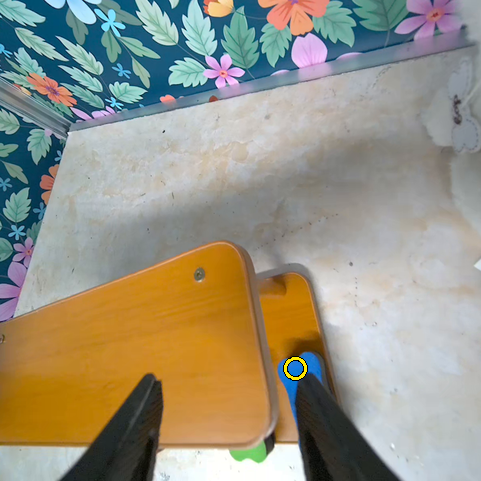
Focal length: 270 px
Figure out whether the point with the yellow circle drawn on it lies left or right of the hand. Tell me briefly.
right
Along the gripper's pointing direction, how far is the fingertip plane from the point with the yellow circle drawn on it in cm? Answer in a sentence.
That'd be 9.3 centimetres.
